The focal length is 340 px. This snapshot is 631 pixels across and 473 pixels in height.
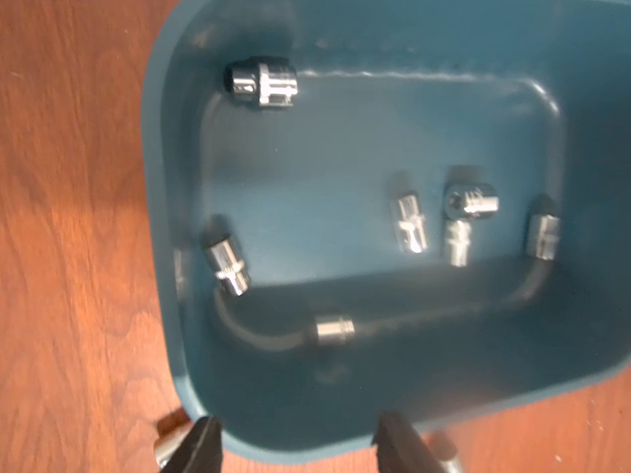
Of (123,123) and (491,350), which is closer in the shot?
(123,123)

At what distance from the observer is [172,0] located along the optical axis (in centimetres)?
15.0

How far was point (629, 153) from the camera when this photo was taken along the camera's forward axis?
0.604ft

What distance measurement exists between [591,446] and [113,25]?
1.444 feet

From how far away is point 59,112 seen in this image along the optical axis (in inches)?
5.71

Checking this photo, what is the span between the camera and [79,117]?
148 mm

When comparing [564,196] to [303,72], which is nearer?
[303,72]

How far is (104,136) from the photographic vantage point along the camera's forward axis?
152mm

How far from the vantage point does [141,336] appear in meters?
0.173

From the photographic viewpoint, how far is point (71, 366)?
0.166 m

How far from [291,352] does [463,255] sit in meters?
0.116

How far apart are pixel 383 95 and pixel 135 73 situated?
0.124 m

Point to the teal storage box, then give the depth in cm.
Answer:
(161, 131), 10.0 cm

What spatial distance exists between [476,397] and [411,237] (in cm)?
7.9

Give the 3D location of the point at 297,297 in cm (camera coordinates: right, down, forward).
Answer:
(-1.0, 3.2, 19.0)

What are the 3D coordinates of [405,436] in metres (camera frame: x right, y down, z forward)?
(0.021, 0.045, 0.082)

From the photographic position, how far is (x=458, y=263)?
0.210 metres
